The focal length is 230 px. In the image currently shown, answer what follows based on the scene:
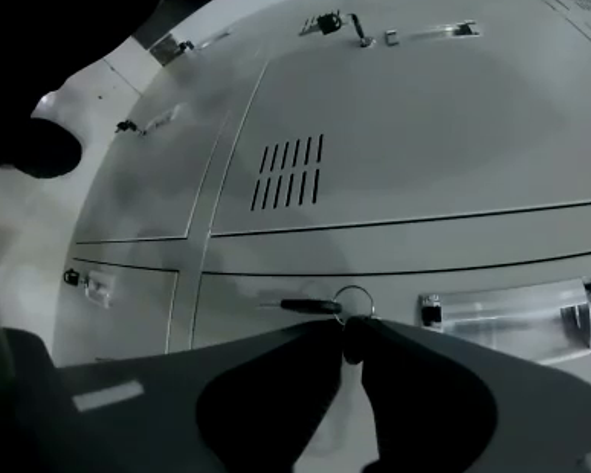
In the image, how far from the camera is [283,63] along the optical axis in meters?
0.269

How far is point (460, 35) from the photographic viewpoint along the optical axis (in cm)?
15.4

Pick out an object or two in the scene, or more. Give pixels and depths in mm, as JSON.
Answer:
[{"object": "key", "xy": [352, 304], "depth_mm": 146}, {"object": "handle", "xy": [512, 313], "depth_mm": 94}]

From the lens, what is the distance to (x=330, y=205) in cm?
17.1

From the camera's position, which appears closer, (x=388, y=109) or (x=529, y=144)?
(x=529, y=144)

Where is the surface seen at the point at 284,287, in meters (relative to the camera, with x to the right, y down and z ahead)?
(-0.008, 0.038, 0.173)

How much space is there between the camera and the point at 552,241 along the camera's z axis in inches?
3.42

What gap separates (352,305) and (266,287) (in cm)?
6.8

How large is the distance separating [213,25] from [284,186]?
0.652 m

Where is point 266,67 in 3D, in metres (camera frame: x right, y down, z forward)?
(-0.052, -0.233, 0.284)

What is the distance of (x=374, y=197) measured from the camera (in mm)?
156

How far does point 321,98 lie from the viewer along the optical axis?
0.695 feet

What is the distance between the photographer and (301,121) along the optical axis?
0.702 ft

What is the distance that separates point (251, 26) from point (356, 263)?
53.8 centimetres

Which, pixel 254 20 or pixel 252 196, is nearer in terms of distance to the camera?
pixel 252 196

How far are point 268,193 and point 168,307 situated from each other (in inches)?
5.91

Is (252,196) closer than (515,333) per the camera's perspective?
No

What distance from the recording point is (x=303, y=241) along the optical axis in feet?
0.572
